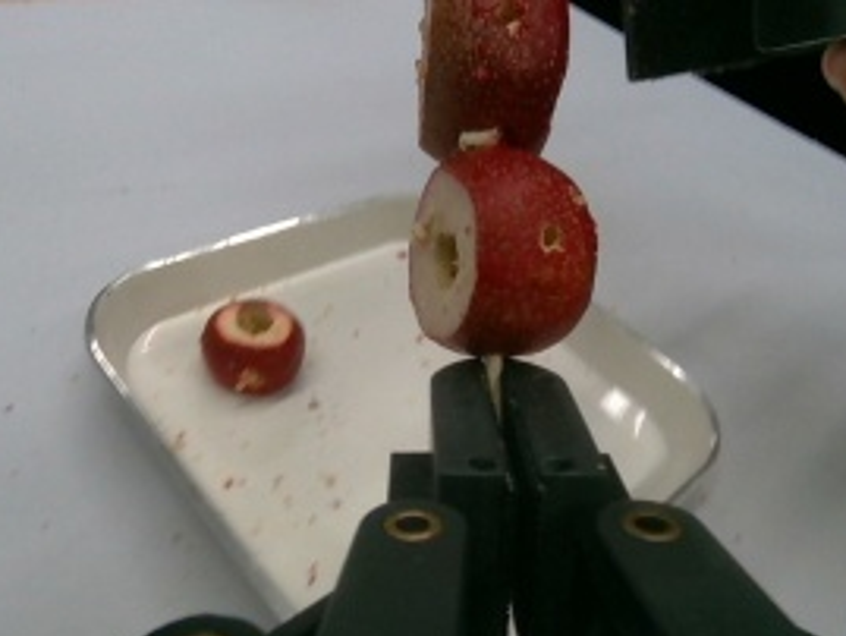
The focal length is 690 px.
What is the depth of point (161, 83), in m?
0.323
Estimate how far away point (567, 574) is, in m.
0.074
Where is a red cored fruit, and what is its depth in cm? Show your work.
Pixel: (501, 250)
Edge pixels: (503, 149), (503, 354)
Span in pixels = 354 - 149 = 205 px
Real span ≈ 2.5 cm
Depth = focal length * real span / span in pixels = 690 * 2.5 / 205 = 8.4 cm
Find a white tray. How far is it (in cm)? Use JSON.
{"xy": [281, 458], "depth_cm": 18.7}
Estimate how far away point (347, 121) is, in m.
0.337
